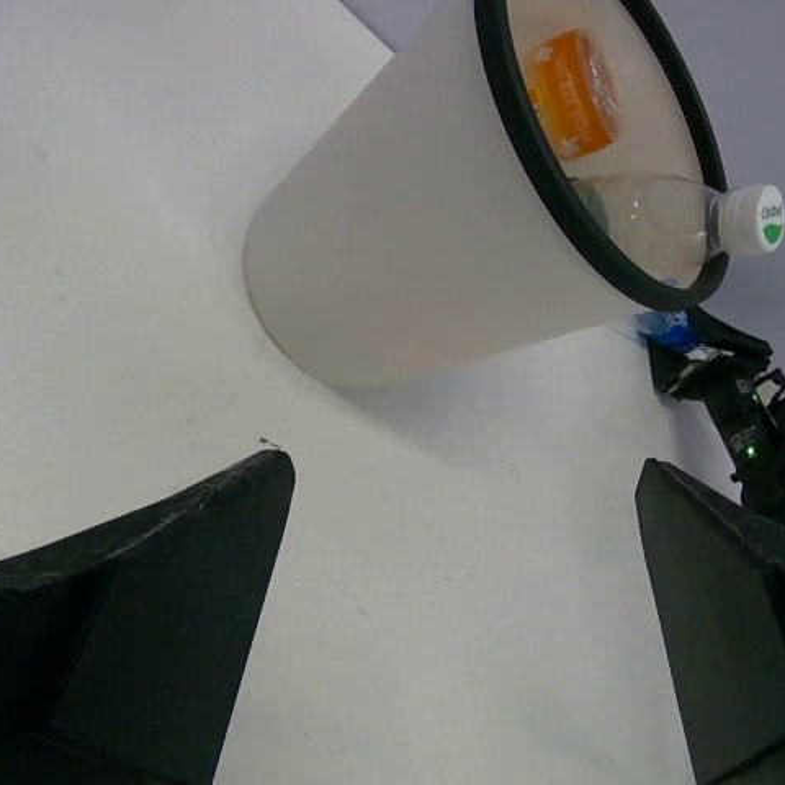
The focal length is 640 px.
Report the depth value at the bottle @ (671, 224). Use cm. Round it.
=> Its depth is about 32 cm.
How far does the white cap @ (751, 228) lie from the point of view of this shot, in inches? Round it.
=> 12 in or so.
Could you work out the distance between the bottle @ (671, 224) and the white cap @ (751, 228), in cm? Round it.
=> ~4 cm
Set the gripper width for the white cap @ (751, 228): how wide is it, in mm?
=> The white cap @ (751, 228): about 30 mm.
